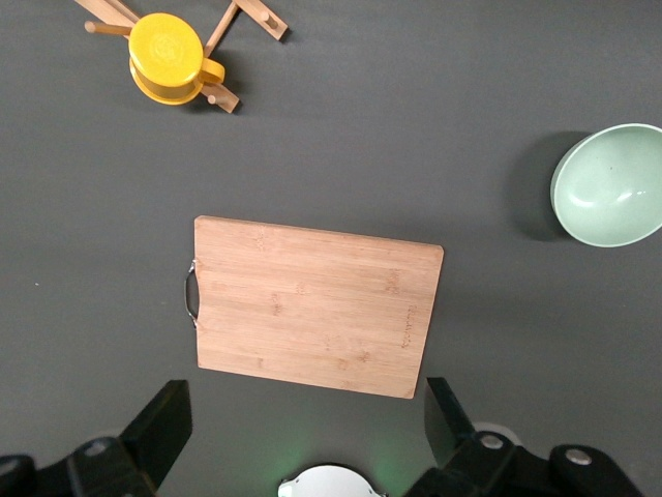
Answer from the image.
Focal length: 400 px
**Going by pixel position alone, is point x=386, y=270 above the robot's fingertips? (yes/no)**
Yes.

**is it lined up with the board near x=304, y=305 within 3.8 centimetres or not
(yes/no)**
no

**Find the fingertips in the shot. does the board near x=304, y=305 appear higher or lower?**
The board near x=304, y=305 is higher in the shot.

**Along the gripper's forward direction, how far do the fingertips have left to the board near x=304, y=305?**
About 0.393 metres along the axis.

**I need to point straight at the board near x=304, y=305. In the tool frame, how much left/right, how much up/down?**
It's 0.032 metres to the left and 0.046 metres down.

